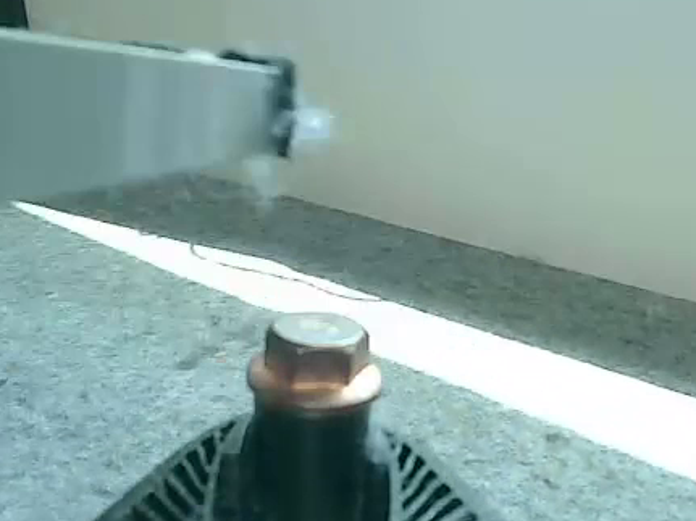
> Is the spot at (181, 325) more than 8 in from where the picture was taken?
Yes.
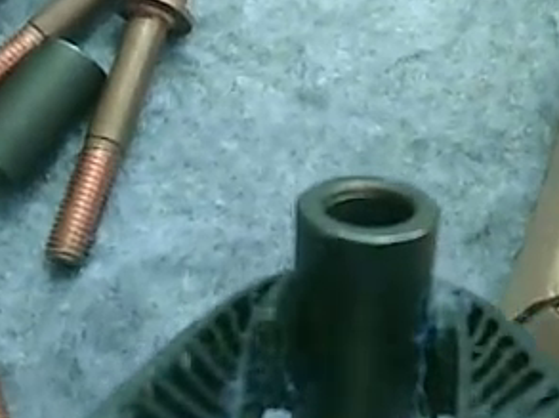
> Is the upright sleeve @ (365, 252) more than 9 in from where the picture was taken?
No.
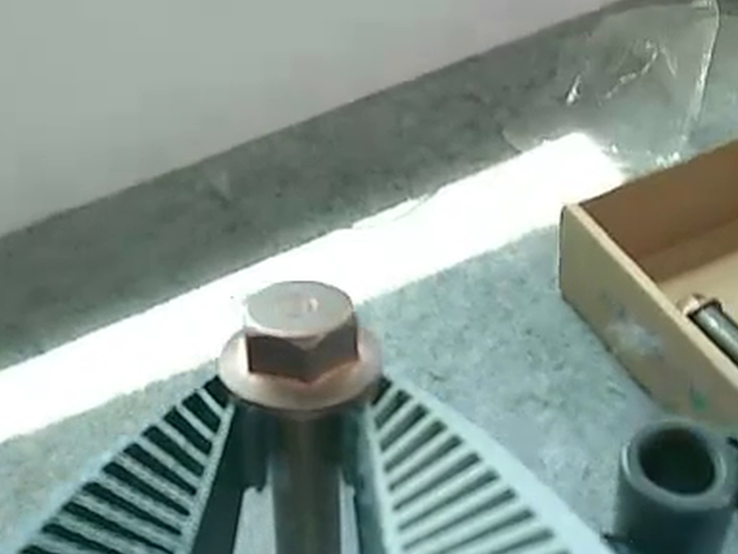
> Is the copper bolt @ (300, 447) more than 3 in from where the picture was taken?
Yes.
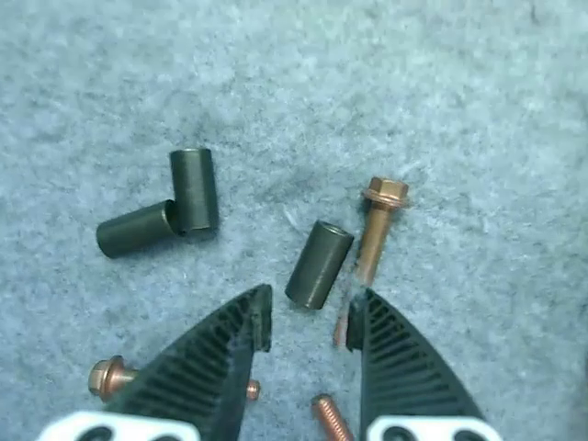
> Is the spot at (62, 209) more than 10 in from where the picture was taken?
No.
